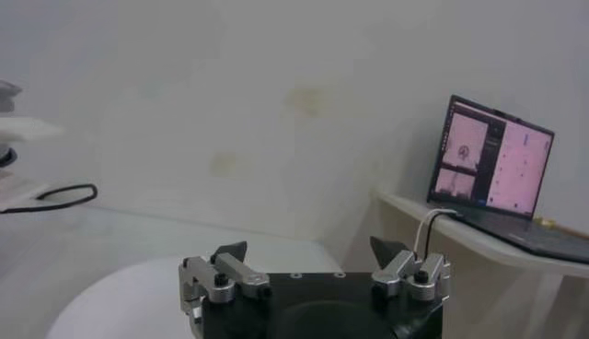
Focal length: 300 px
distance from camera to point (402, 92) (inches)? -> Maybe 29.4 inches.
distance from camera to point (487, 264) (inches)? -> Maybe 33.1 inches.
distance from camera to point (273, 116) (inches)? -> Maybe 26.9 inches.
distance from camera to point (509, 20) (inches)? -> Maybe 30.7 inches.
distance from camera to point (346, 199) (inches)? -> Maybe 29.9 inches.
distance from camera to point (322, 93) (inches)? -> Maybe 27.6 inches.
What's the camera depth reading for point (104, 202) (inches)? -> It's about 24.7 inches away.
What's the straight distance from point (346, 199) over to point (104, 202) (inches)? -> approx 21.3 inches
